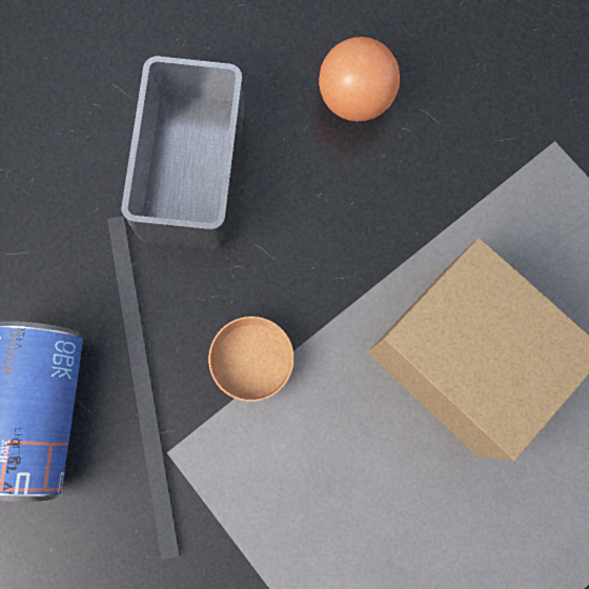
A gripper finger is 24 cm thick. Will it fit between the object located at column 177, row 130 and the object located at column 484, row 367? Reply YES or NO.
NO
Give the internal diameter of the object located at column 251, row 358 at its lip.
6 cm
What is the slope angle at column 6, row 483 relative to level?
11°
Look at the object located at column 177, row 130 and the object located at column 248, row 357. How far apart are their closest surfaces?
7 cm
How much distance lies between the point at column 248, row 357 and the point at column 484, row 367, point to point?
18 cm
